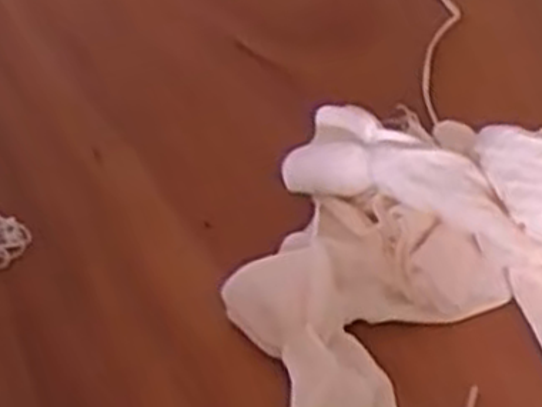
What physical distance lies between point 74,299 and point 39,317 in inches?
0.91

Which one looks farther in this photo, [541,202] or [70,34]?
[70,34]

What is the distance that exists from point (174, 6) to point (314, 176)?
0.290 m

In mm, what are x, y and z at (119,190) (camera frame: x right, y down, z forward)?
(-99, -8, 667)

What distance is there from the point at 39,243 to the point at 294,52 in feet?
0.942

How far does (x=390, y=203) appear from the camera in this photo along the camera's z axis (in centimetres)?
62.5

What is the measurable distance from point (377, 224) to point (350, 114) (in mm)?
71

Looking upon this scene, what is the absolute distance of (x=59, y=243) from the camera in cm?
62.0

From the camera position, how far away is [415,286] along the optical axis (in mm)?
598

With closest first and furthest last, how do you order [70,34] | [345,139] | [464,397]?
1. [464,397]
2. [345,139]
3. [70,34]

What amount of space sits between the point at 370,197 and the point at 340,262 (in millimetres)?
50

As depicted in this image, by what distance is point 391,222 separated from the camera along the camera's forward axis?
2.016ft

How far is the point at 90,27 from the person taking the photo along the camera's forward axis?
0.803 m

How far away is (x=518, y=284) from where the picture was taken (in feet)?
2.028

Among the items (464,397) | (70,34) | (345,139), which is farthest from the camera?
(70,34)

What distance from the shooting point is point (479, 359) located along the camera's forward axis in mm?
591

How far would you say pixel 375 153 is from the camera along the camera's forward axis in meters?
0.621

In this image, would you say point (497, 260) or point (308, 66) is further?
point (308, 66)

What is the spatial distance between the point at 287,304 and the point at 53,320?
13.1cm

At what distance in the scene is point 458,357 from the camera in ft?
1.936

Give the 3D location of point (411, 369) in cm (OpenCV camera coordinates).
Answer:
(8.0, 9.4, 58.3)

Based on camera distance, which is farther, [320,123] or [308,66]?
[308,66]

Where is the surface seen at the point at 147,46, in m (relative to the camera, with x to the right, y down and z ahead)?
(-0.096, -0.123, 0.803)
